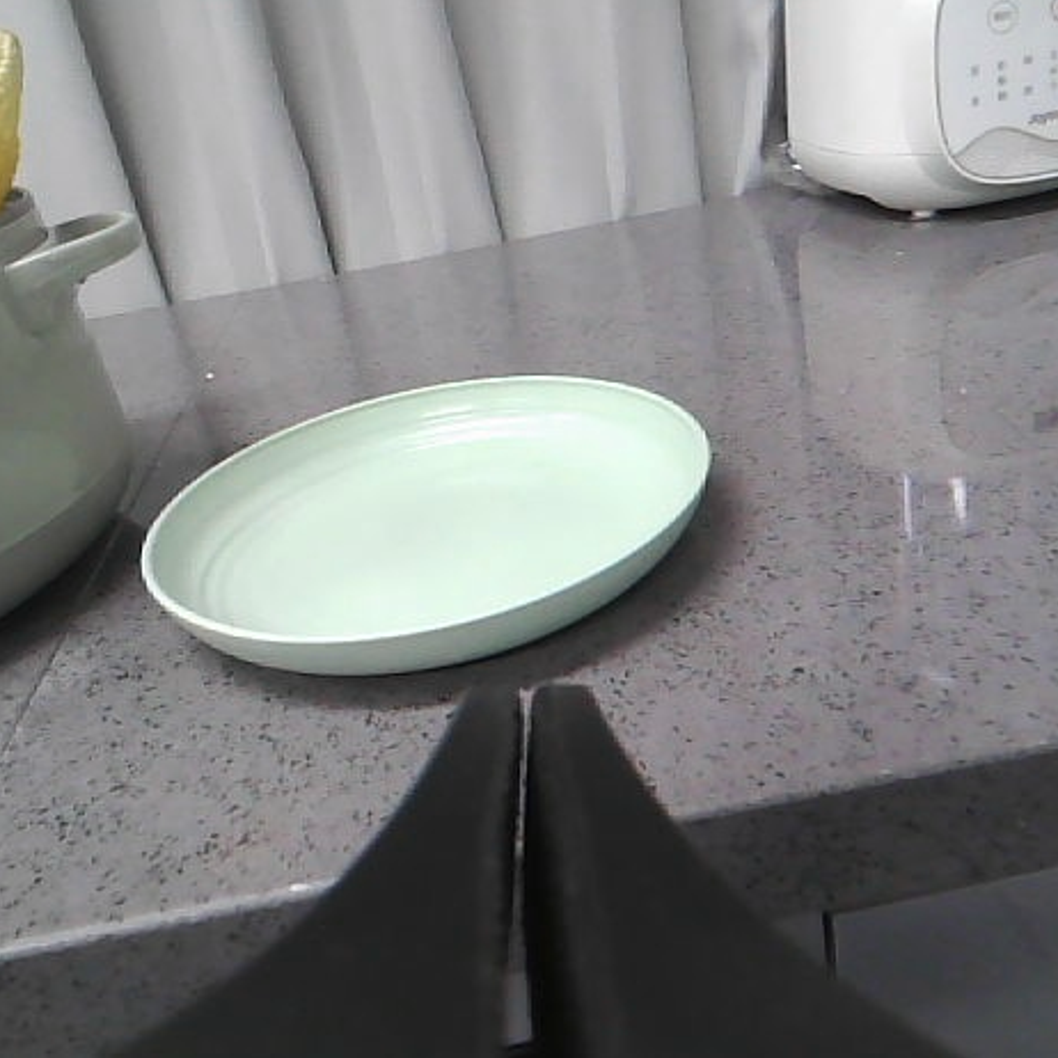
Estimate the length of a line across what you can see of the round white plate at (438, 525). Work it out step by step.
True size ≈ 18.6 cm
Edge pixels: (147, 587), (705, 469)
Apparent size = √((705 - 147)² + (587 - 469)²) = 570 px
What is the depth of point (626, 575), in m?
0.337
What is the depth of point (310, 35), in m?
0.801
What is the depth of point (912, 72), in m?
0.644
